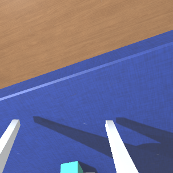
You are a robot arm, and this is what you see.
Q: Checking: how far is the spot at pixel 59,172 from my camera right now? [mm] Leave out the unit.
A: 253
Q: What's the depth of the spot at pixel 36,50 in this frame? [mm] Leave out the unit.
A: 841
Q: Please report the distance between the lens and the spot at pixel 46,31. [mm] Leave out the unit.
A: 791
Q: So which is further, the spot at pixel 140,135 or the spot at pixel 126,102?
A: spot at pixel 140,135
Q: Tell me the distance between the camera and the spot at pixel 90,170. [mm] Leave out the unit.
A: 252
